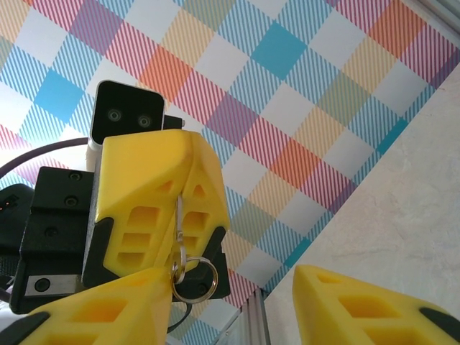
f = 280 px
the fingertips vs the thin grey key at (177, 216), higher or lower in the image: lower
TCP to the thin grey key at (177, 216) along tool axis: 13mm
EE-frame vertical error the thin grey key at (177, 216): up by 16mm
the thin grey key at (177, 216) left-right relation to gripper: left
